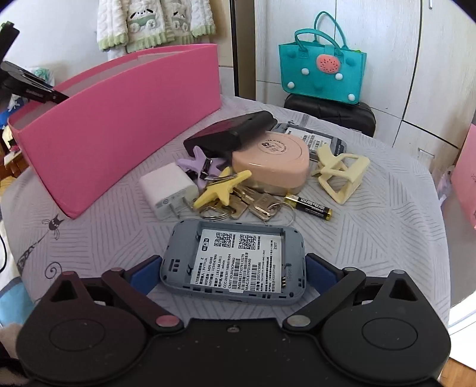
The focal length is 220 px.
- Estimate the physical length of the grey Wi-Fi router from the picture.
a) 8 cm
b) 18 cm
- a
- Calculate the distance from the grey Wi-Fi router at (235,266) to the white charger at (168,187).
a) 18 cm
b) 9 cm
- b
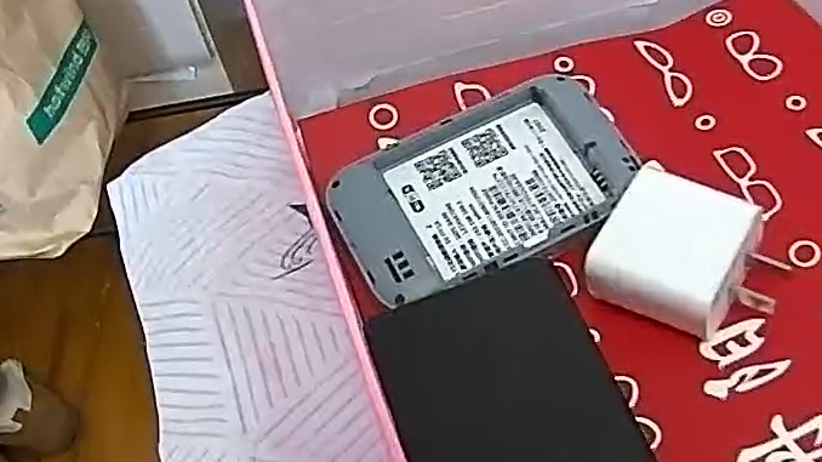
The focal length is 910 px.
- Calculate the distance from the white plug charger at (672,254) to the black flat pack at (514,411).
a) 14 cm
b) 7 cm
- b
